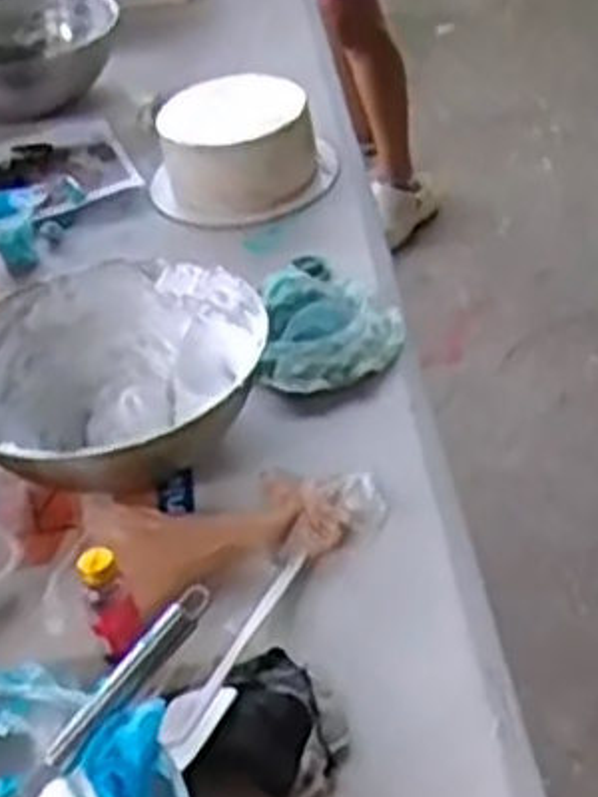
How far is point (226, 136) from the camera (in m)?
1.260
